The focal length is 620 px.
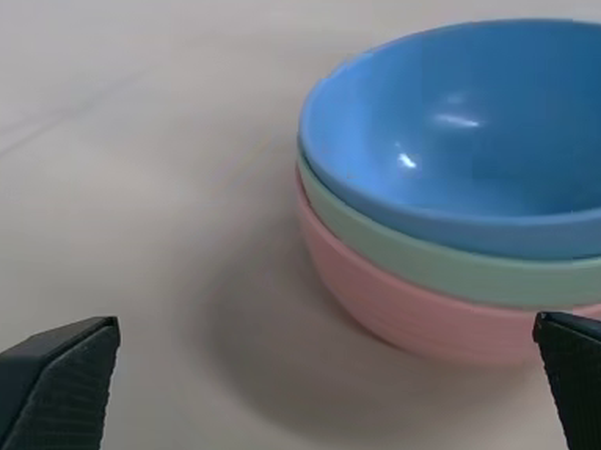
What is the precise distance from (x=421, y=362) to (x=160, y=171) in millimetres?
166

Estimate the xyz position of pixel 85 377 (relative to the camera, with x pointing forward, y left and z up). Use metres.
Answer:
(0.083, 0.030, -0.021)

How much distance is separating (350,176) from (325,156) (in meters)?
0.019

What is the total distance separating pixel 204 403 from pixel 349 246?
7.4 centimetres

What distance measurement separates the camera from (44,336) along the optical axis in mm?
87

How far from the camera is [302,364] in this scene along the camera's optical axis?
0.220 m

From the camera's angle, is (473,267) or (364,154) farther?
(364,154)

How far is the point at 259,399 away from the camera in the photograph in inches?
8.19

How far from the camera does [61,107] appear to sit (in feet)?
1.183

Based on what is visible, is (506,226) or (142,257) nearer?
(506,226)

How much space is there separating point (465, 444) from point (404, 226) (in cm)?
7.7

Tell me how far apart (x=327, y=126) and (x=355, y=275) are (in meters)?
0.061

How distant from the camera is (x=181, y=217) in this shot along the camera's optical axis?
0.286 metres

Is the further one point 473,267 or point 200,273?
point 200,273

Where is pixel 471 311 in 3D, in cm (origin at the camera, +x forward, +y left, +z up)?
(17.4, -4.8, -2.4)

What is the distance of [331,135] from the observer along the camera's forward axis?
8.96 inches

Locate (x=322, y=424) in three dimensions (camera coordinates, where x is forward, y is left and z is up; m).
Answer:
(0.200, -0.007, -0.066)

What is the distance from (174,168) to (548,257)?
203 mm

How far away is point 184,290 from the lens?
249mm

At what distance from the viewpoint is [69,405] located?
7.6cm

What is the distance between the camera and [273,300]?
0.246 m
